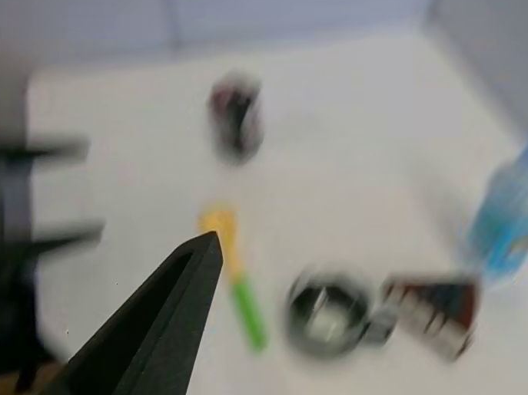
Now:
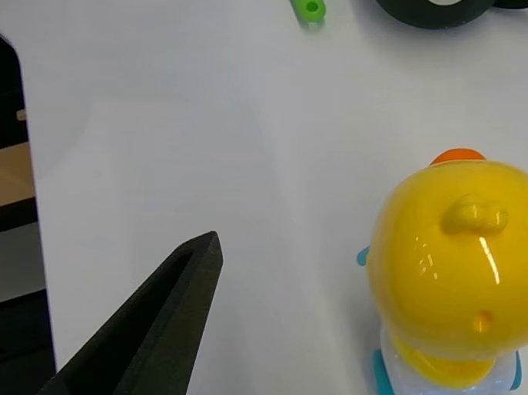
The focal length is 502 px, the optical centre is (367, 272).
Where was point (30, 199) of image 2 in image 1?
out of view
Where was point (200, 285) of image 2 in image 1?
on the gripper
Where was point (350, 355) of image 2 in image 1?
out of view
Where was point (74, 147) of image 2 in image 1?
out of view
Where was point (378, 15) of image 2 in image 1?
[292, 349]
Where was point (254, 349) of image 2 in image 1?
out of view
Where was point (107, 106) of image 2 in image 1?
out of view
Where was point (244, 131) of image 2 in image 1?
out of view
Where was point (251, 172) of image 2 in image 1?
out of view
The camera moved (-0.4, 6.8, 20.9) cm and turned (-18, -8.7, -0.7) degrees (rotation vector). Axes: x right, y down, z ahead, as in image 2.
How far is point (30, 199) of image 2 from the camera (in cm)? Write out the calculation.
In image 1: out of view, so can't triangulate
Depth ≈ 40.5 cm
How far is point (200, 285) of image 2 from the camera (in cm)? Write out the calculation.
In image 1: it moves with the camera, so can't triangulate
Depth ≈ 11.2 cm
